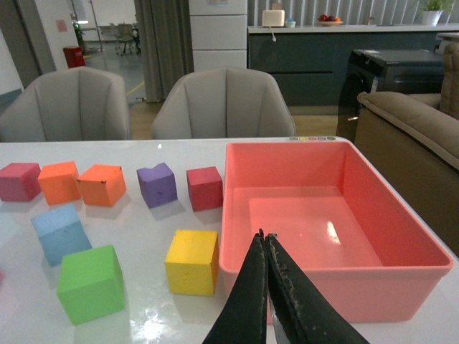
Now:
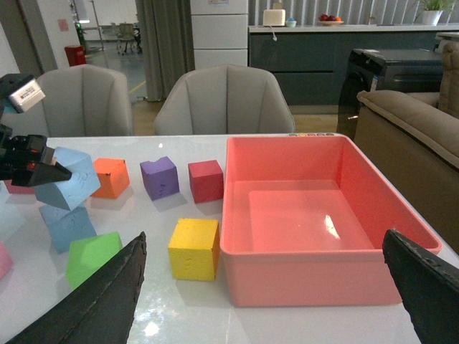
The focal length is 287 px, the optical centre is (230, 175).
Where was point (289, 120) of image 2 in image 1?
[289, 122]
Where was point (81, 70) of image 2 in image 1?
[78, 73]
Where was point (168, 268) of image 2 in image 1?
[165, 281]
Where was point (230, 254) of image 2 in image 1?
[229, 272]
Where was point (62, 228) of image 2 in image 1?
[55, 240]
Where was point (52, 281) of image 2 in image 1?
[44, 296]
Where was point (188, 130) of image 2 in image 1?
[186, 133]
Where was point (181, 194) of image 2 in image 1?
[179, 202]
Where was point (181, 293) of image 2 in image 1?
[179, 309]
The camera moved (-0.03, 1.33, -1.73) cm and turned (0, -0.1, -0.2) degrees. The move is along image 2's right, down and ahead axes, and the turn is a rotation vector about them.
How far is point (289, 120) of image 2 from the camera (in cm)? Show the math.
Same point in image 1: (289, 122)
Lens distortion: small
With the camera's turn undone = (289, 122) rotated by (0, 0.1, 0.2) degrees = (290, 122)
Parallax in y = 122 - 120 = 2 px, too small to triangulate
Depth by eye ≈ 96.4 cm
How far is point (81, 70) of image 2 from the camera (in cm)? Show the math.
Same point in image 1: (78, 73)
Lens distortion: small
With the camera's turn undone = (78, 73) rotated by (0, 0.1, 0.2) degrees = (79, 73)
Parallax in y = 73 - 70 = 3 px, too small to triangulate
Depth by eye ≈ 105.5 cm
